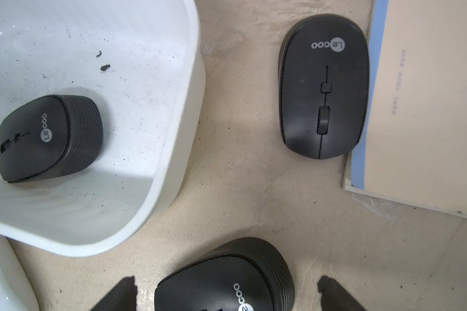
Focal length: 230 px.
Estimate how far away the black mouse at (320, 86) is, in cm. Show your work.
Physical span ≈ 5.7 cm
Endpoints: (279, 86), (368, 86)
Apparent span = 368 - 279 = 89 px
Depth = focal length × physical span / apparent span = 230 × 5.7 / 89 = 14.7 cm
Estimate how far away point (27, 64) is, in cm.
22.5
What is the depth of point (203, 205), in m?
0.18
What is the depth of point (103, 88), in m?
0.21
